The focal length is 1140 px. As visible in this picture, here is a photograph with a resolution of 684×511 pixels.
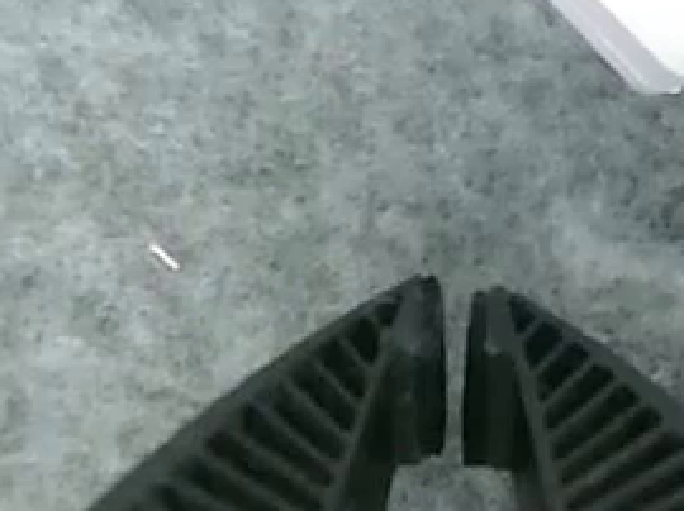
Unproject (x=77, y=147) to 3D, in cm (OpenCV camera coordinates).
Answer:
(-3.1, -1.3, 14.2)

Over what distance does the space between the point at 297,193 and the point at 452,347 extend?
26 mm

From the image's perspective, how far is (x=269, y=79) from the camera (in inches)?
5.55

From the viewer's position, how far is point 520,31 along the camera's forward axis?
13.9 centimetres

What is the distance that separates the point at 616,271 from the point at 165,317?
54 millimetres

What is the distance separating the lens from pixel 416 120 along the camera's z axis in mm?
140

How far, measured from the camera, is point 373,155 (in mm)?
140

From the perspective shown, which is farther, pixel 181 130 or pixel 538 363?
pixel 181 130

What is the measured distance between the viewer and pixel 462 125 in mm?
140

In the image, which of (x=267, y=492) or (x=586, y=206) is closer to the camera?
(x=267, y=492)

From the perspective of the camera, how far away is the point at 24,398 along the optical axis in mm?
143

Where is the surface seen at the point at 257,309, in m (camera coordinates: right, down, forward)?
(-0.010, 0.006, 0.141)

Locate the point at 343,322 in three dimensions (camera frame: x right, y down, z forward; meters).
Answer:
(0.000, 0.007, 0.121)

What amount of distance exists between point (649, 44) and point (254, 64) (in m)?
0.05

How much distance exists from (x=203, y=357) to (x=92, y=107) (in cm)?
3.3

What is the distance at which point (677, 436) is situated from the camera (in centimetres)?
10.0

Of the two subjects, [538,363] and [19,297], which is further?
[19,297]

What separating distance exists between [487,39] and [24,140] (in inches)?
2.21

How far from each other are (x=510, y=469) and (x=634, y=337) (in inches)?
1.15

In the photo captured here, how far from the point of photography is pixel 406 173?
0.14m

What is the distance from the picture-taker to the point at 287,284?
5.55 inches
